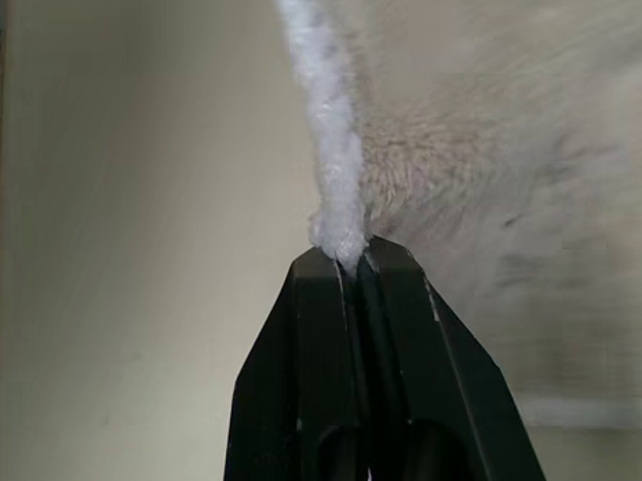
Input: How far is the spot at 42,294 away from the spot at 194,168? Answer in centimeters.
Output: That's roughly 5.8 centimeters.
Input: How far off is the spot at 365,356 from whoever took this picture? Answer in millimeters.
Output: 70 millimeters, roughly.
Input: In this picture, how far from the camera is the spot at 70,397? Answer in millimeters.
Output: Approximately 151 millimeters.
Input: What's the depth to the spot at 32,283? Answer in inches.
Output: About 6.1 inches.
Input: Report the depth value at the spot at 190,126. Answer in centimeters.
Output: The camera is 16.6 centimeters from the spot at 190,126.
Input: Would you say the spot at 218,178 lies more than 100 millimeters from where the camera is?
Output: yes
